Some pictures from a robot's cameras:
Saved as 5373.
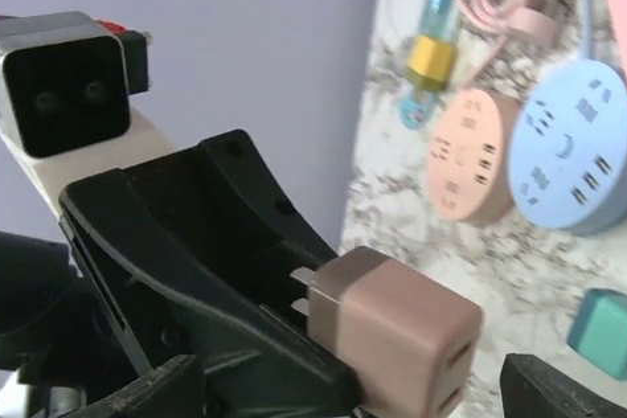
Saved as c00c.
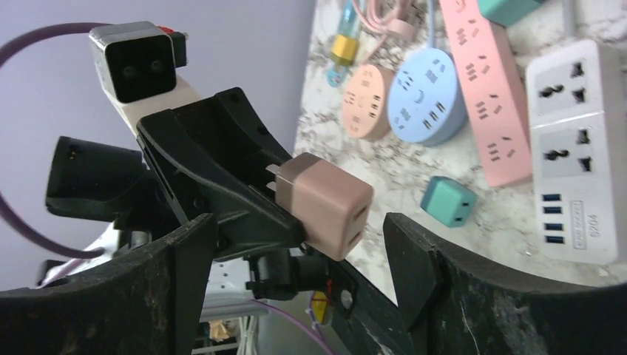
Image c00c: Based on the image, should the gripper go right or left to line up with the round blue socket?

Right.

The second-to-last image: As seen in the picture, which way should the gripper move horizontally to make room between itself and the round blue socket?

Left.

